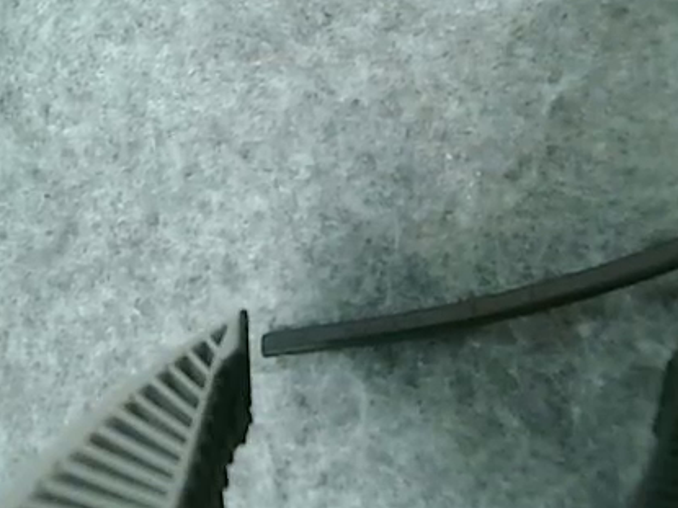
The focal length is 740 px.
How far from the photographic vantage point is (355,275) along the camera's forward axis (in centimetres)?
15.8

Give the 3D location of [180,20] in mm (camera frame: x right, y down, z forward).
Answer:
(-39, -58, 180)

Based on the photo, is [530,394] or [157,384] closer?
[157,384]

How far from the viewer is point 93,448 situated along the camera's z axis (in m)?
0.093

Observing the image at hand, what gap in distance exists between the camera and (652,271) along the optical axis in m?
0.137

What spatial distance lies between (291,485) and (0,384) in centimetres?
7.8

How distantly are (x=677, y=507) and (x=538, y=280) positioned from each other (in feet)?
0.212

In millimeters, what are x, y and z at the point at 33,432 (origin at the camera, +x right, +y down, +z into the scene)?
(-72, 42, 176)

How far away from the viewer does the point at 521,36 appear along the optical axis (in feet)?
0.508

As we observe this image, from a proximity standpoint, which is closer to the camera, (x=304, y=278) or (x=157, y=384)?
(x=157, y=384)

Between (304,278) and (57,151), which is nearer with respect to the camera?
(304,278)

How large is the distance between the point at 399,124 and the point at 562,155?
3.5 cm

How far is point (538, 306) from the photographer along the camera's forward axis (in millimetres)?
143

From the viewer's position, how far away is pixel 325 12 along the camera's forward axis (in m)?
0.169

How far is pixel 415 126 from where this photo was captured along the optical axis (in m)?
0.159

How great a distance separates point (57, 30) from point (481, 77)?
11.1cm

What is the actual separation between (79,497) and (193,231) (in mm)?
91

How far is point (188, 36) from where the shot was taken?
17.8 centimetres

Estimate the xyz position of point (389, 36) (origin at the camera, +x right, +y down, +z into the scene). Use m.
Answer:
(0.011, -0.049, 0.164)

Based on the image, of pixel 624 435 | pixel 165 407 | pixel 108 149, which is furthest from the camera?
pixel 108 149

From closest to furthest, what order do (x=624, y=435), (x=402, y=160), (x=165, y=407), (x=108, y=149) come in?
(x=165, y=407) → (x=624, y=435) → (x=402, y=160) → (x=108, y=149)

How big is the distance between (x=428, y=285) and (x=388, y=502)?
0.043 m

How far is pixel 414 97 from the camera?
0.160 meters
